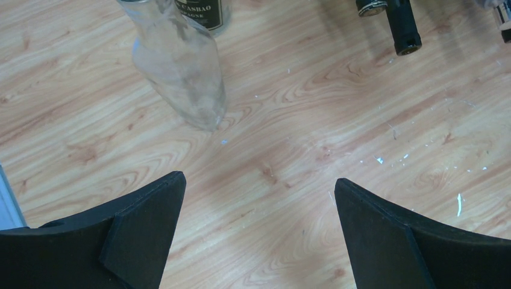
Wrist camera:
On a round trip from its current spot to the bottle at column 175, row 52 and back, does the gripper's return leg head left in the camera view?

No

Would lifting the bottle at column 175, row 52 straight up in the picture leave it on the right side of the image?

No

